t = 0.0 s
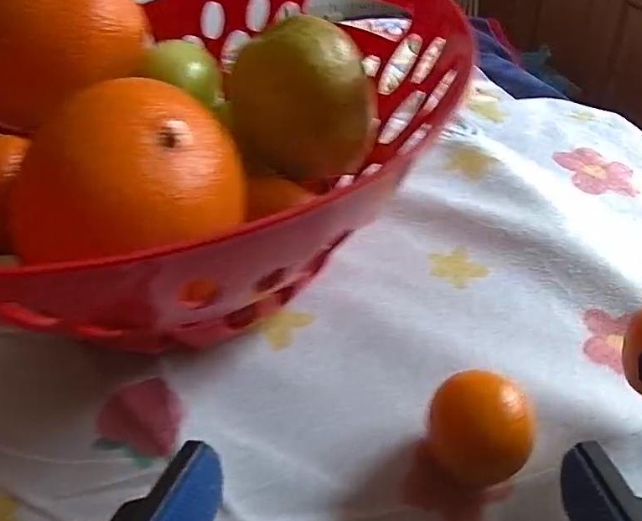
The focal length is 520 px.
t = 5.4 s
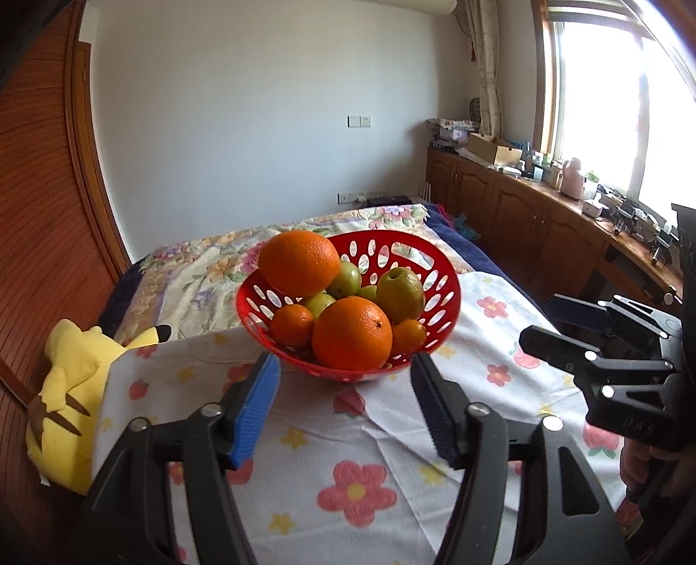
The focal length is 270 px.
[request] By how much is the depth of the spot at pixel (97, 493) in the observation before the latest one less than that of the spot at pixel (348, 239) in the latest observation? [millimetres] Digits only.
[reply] 232
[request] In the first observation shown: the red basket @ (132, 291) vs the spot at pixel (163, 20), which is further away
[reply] spot at pixel (163, 20)
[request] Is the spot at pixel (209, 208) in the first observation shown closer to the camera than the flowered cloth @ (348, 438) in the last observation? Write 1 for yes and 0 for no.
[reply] 1
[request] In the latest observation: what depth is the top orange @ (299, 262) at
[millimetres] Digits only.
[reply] 279
